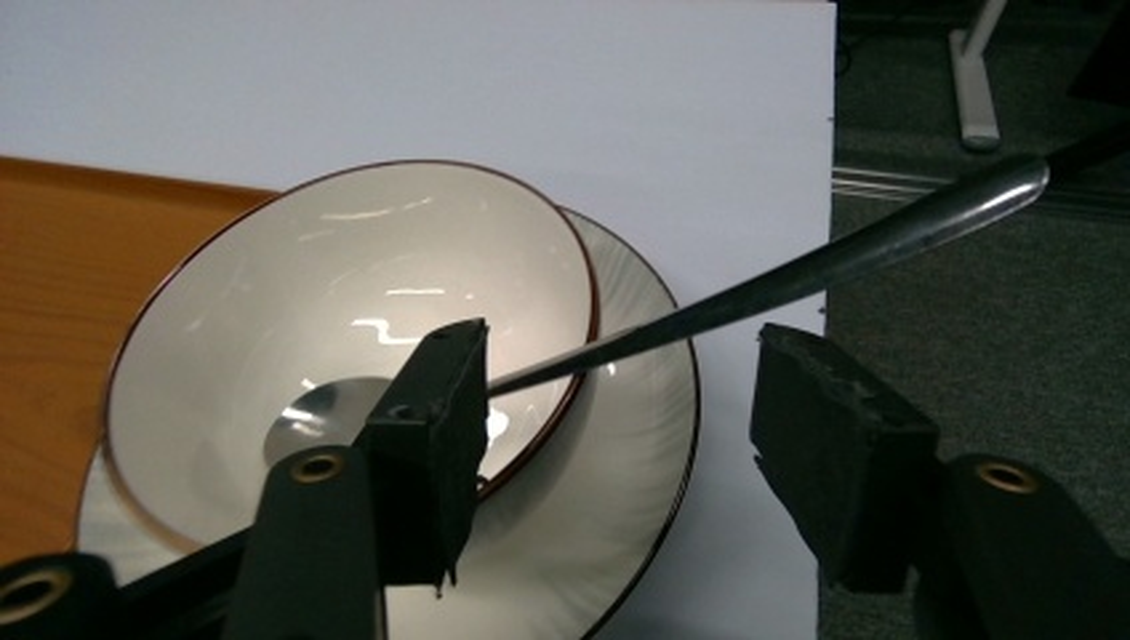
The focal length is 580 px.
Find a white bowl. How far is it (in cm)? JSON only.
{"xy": [401, 246], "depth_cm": 17.7}
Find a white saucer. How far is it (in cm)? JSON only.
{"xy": [571, 526], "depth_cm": 16.4}
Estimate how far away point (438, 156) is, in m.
0.296
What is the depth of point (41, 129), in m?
0.359
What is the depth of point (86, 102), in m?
0.375
